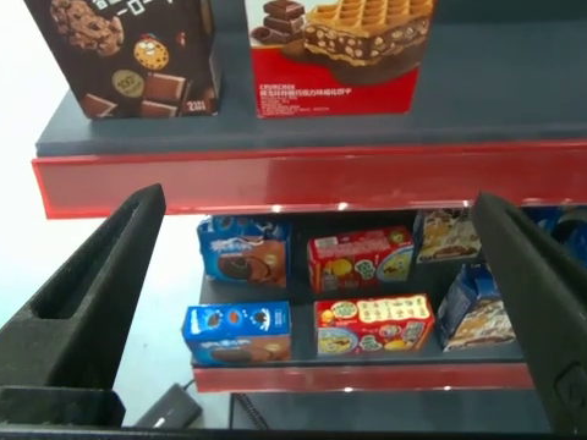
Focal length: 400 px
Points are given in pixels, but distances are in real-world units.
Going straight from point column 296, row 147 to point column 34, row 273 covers 139.7 cm.
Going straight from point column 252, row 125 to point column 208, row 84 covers 3.5 cm.
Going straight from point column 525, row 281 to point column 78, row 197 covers 24.0 cm.
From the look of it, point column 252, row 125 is 24.1 cm from the camera.
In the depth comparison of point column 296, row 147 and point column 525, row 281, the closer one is point column 525, row 281.
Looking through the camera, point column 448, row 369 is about 55.1 cm away.
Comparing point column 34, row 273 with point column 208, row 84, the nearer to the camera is point column 208, row 84.
